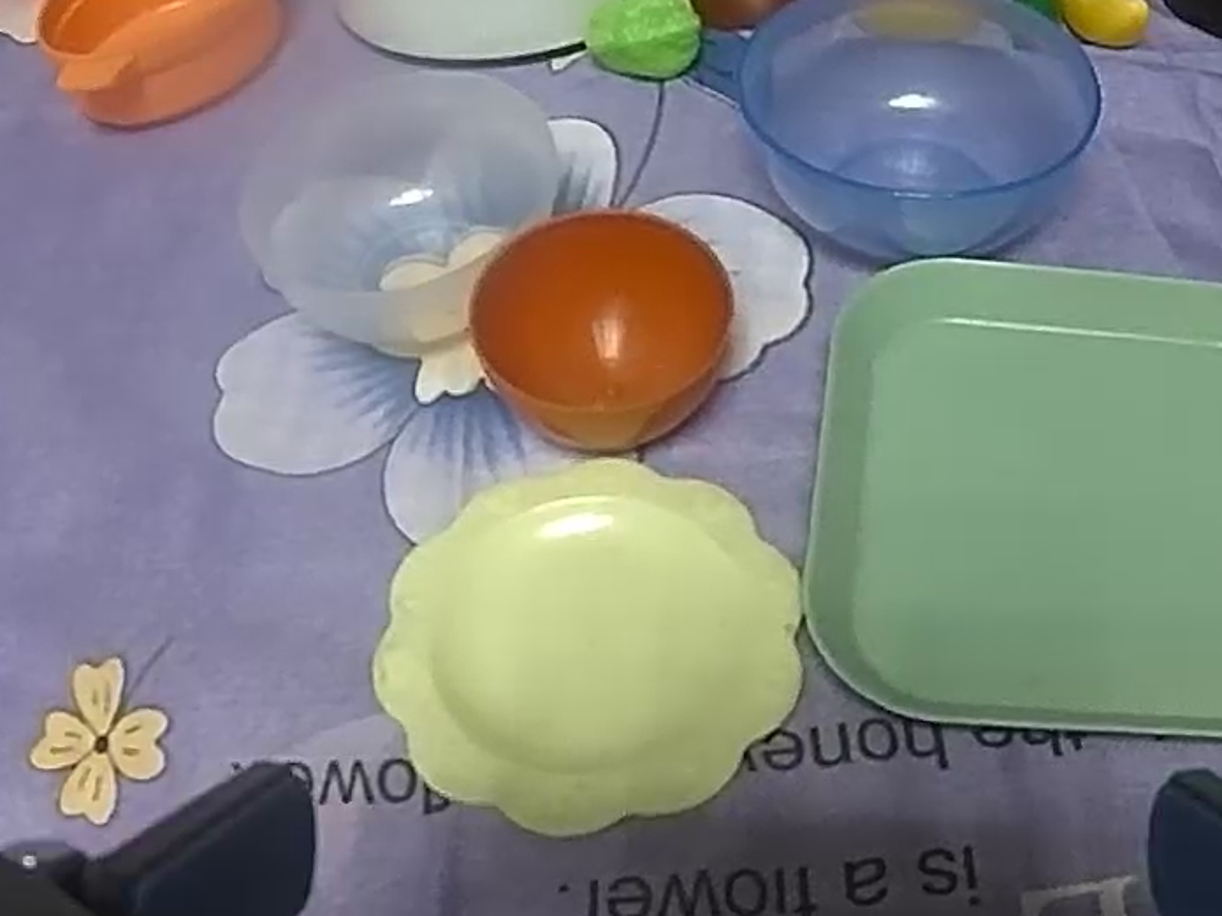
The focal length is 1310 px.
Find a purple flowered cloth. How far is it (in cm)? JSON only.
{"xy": [43, 407], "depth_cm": 35.1}
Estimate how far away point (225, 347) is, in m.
0.36
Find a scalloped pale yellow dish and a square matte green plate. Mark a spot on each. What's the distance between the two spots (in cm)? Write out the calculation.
Scalloped pale yellow dish: at (589, 646), depth ≈ 29.3 cm
Square matte green plate: at (1087, 501), depth ≈ 31.6 cm
Gap across the image ≈ 12.5 cm
Depth gap = 31.6 - 29.3 = 2.3 cm
Straight-line distance = sqrt(gap across the image^2 + depth gap^2) = sqrt(12.5^2 + 2.3^2) = 12.7 cm
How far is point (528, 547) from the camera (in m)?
0.31
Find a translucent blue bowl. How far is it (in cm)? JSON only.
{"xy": [922, 122], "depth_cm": 40.8}
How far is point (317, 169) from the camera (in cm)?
40.2
